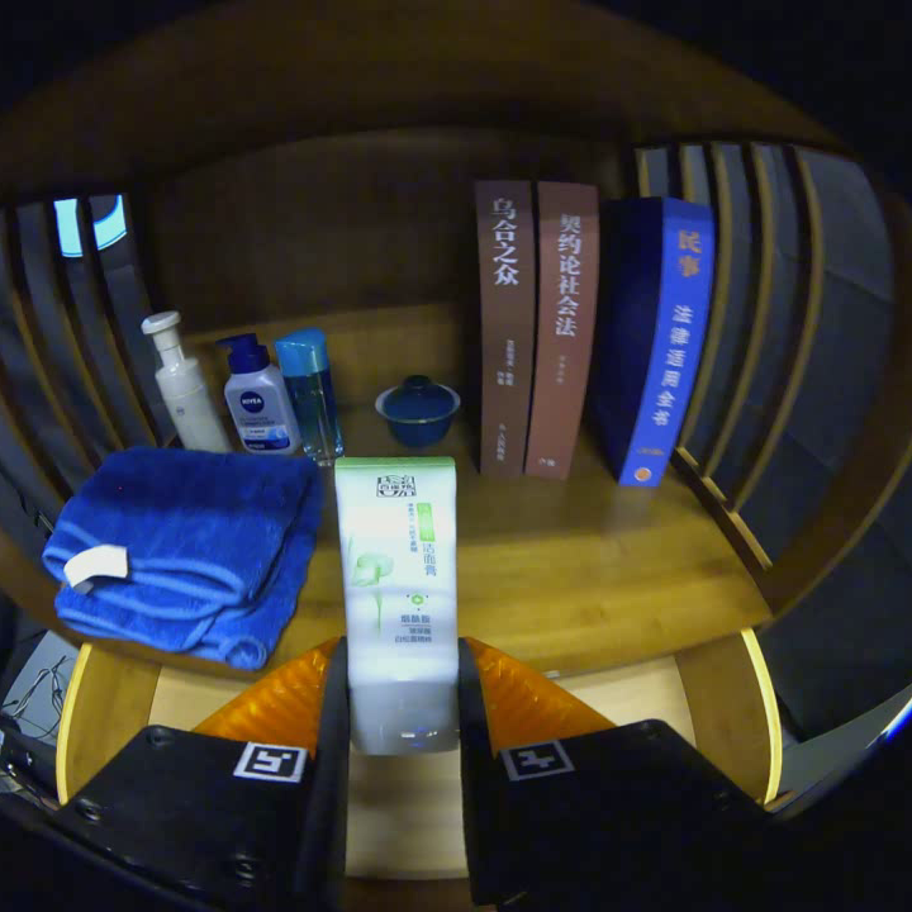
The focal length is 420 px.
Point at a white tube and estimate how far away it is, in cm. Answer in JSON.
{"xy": [394, 492], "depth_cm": 12.6}
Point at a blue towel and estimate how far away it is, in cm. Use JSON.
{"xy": [209, 514], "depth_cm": 24.5}
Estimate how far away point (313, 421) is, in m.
0.345
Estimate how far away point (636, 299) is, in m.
0.255
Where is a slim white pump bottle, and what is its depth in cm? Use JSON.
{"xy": [180, 381], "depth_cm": 32.0}
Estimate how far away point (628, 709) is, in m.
0.260
